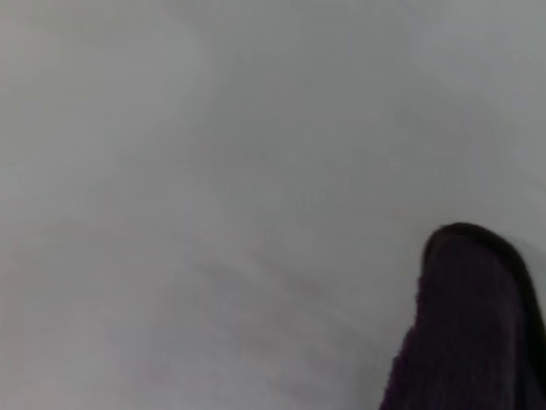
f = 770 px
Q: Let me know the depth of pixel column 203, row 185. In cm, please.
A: Along the camera's viewing axis, pixel column 203, row 185 is 28.9 cm out.
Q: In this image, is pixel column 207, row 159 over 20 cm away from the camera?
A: Yes
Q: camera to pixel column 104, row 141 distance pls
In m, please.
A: From where the picture was taken, pixel column 104, row 141 is about 0.299 m away.
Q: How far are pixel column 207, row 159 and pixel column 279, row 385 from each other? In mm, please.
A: Taking depth into account, pixel column 207, row 159 and pixel column 279, row 385 are 87 mm apart.
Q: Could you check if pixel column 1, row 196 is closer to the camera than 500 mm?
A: Yes
